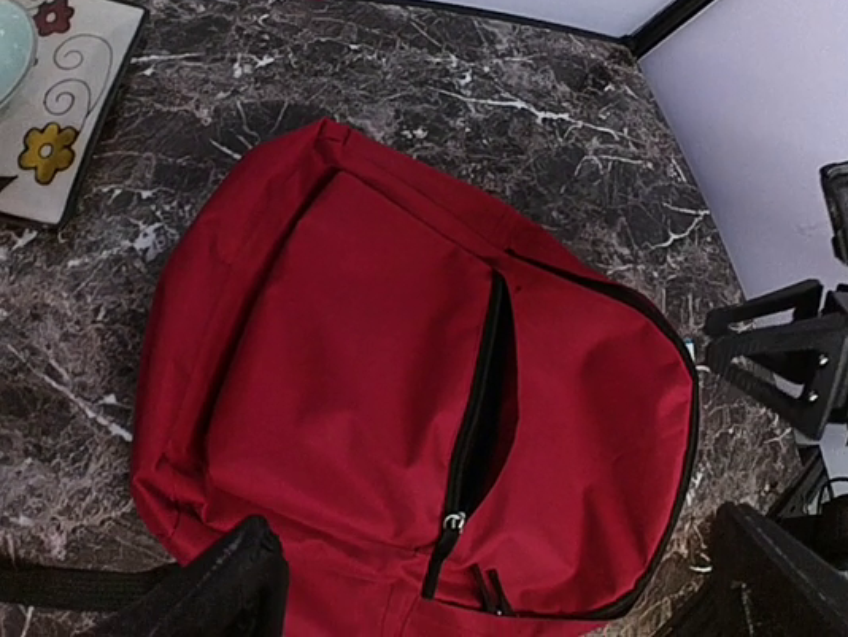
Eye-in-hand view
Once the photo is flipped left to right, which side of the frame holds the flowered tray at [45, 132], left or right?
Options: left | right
right
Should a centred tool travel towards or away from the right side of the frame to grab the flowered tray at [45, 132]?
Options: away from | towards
away from
